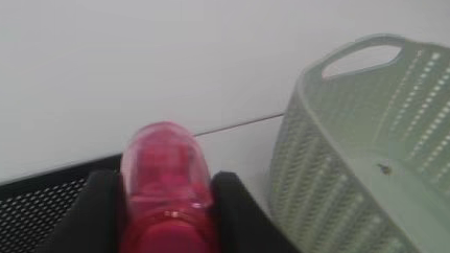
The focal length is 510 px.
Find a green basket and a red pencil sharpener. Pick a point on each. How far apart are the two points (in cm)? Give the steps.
Green basket: at (348, 136), depth ≈ 35.7 cm
Red pencil sharpener: at (169, 238), depth ≈ 9.4 cm
Difference across the image ≈ 13.1 cm
Depth difference = 35.7 − 9.4 = 26.3 cm
Total distance = √(difference across the image² + depth difference²) = √(13.1² + 26.3²) = 29.4 cm
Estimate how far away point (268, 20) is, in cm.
48.5
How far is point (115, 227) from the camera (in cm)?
10.5
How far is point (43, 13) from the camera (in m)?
0.42
